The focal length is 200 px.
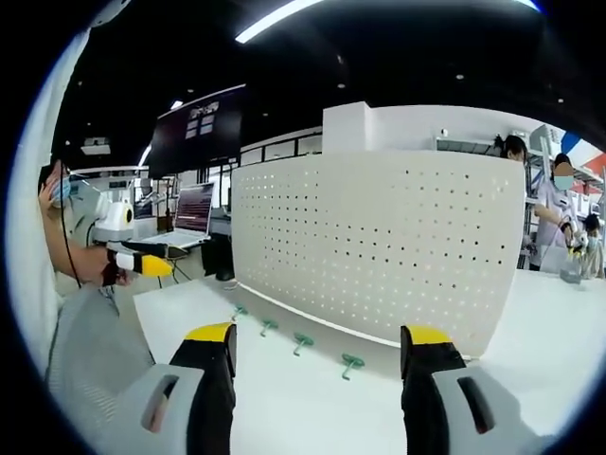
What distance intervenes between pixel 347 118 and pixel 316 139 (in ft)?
3.871

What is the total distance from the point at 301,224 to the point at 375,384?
34.7 centimetres

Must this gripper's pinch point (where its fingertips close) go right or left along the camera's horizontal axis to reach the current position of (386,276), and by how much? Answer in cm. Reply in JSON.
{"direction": "right", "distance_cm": 11.9}

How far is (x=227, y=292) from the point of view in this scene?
55.6 cm

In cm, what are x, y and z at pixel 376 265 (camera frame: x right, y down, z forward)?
(11.2, 5.9, 34.9)

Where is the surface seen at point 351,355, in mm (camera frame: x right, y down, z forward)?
(66, 218, 304)

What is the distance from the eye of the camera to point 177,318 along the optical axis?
372 mm

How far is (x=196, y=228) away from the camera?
0.790 m

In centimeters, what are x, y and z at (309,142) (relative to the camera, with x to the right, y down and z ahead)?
(-11.0, -186.6, 385.0)

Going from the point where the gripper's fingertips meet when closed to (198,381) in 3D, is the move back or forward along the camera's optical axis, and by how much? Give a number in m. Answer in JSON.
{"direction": "back", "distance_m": 0.079}

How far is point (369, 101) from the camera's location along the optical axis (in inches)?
98.72

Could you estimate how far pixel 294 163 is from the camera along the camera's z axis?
0.422 metres

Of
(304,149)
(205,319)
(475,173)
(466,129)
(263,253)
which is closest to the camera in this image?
(475,173)

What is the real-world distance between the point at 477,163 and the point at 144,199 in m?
5.058

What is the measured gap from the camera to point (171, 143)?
2.319 ft

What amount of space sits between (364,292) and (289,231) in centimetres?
21.2

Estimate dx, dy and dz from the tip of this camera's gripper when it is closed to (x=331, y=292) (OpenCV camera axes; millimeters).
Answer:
(25, 70, 282)

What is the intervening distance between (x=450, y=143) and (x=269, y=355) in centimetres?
248.8

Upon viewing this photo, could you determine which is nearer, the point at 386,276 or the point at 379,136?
the point at 386,276

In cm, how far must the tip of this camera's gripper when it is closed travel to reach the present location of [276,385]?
23.0

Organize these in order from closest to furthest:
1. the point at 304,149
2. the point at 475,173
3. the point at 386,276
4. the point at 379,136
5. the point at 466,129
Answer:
the point at 475,173 < the point at 386,276 < the point at 466,129 < the point at 379,136 < the point at 304,149

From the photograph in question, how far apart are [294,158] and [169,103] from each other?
10.809ft

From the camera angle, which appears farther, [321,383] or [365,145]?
[365,145]

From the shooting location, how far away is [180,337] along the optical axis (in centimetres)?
31.1

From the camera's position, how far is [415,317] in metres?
0.313

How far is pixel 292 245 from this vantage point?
1.498 ft

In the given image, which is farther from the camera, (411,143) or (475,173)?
(411,143)
